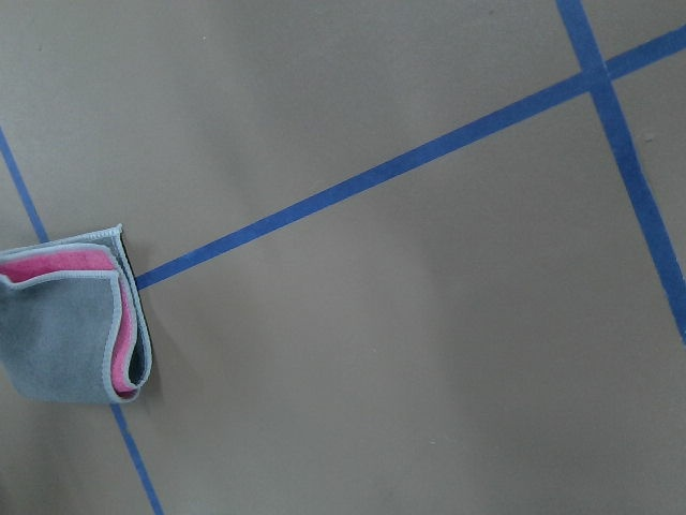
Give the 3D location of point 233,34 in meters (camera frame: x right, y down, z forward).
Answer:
(-0.069, -0.138, 0.310)

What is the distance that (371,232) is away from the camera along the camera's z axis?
300 mm

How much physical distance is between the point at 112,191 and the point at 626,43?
337mm

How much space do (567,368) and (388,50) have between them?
203 mm

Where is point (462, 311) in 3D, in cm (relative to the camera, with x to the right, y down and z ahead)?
(6.9, 3.3, 28.8)

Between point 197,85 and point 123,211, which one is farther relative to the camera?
point 123,211

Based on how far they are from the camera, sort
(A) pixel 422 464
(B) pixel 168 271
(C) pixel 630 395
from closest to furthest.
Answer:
(C) pixel 630 395 → (A) pixel 422 464 → (B) pixel 168 271

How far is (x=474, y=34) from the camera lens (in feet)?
0.858

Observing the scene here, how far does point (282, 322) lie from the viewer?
33.2cm

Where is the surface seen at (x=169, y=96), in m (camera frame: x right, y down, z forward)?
(-0.117, -0.108, 0.333)

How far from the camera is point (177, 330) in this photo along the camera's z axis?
0.365m

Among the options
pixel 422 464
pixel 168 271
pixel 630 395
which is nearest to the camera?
pixel 630 395

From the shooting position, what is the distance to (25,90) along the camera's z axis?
37.7cm

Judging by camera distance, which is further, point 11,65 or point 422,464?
point 11,65

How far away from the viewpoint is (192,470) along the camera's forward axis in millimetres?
380

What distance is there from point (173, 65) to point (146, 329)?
19.0 centimetres

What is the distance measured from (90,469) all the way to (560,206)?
1.380 ft

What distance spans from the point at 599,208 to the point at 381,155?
120mm

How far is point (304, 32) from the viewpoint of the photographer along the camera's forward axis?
294mm

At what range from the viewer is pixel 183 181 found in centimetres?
34.0

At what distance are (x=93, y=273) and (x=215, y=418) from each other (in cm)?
14.0

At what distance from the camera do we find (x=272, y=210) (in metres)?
0.320
